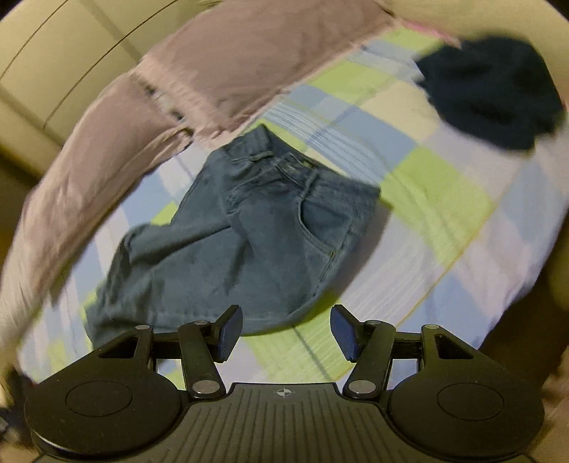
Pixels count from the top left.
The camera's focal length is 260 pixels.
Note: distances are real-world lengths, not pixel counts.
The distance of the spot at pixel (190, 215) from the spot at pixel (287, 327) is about 31 cm.
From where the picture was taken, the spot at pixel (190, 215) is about 53 cm away.
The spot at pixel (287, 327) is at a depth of 36 cm.
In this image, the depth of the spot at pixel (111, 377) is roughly 5 cm.
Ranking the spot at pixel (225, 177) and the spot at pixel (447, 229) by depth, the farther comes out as the spot at pixel (225, 177).
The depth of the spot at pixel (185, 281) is 44 cm.
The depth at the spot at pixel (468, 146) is 35 cm.
